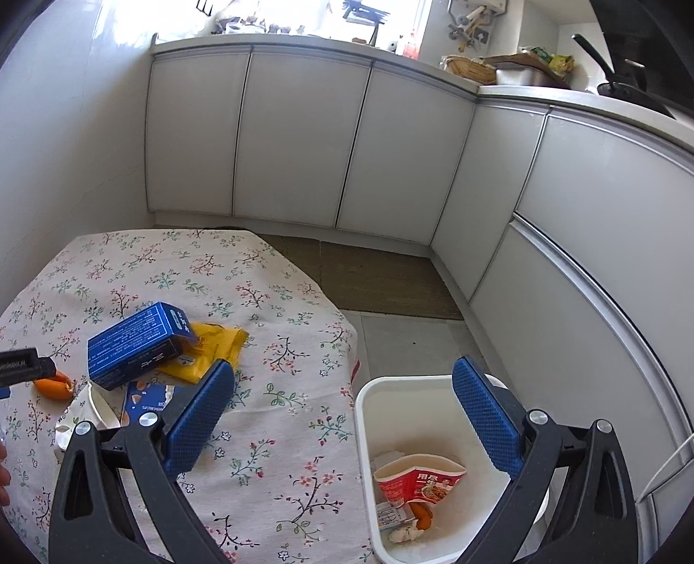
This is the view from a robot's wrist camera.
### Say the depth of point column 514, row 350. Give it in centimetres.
Around 55.3 centimetres.

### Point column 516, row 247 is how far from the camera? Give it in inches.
Around 23.4 inches.

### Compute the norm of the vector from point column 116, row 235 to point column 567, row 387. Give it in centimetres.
Around 93.0 centimetres.

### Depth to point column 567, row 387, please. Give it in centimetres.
Around 37.0 centimetres.

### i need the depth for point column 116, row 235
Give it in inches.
Around 15.2 inches.

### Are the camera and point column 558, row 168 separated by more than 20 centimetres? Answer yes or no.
Yes.

